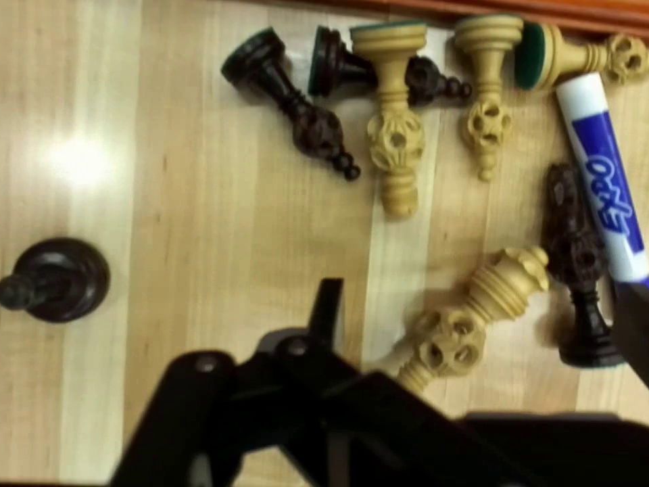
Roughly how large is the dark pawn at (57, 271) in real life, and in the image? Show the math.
Actual size: about 3.5 cm
Opposite edges: (41, 320), (69, 237)
Apparent size = sqrt((69 - 41)^2 + (320 - 237)^2) = 88 px
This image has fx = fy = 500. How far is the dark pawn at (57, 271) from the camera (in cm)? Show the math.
Distance from the camera = focal length * actual size / apparent size = 500 * 3.5 / 88 = 19.9 cm
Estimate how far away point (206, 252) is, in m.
0.218
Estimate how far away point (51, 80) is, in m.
0.208
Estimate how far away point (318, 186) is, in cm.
22.0
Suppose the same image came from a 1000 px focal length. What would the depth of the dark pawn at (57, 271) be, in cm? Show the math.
Distance from the camera = focal length * actual size / apparent size = 1000 * 3.5 / 88 = 39.8 cm
